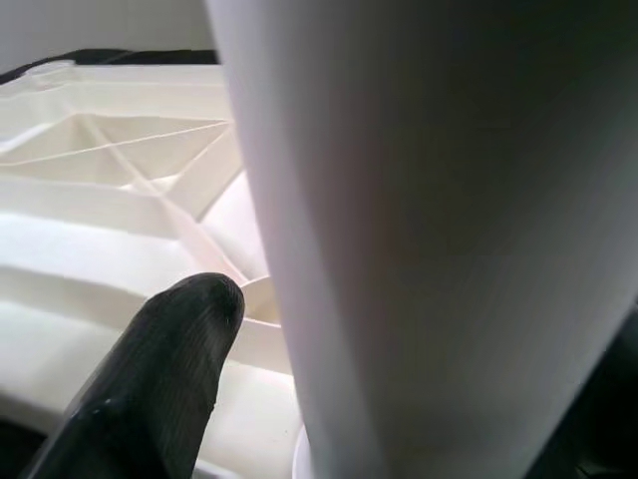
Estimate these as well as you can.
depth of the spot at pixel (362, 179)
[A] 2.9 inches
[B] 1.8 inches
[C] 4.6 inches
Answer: [A] 2.9 inches
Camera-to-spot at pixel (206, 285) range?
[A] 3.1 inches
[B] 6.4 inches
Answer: [A] 3.1 inches
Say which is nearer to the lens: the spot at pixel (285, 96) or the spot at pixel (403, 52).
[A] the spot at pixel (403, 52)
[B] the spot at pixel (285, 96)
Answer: [A] the spot at pixel (403, 52)
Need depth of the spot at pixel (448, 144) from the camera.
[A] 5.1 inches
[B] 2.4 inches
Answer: [B] 2.4 inches
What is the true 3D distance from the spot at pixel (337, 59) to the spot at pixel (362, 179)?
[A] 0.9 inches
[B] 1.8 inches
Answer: [A] 0.9 inches
